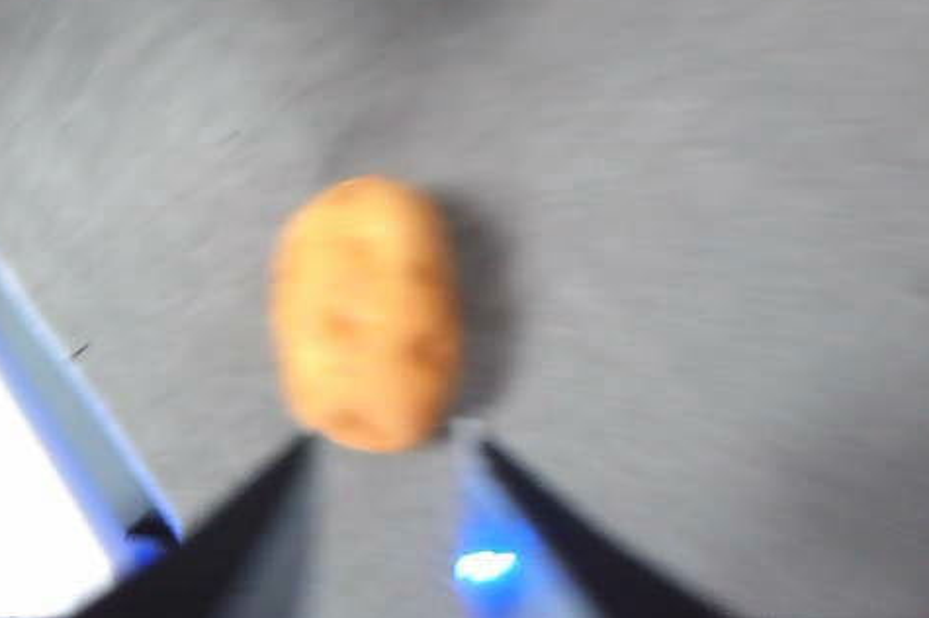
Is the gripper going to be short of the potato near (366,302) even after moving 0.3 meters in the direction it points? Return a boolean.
false
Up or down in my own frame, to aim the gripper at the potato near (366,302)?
It's down in the gripper's frame.
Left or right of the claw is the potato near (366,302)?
My answer: left.
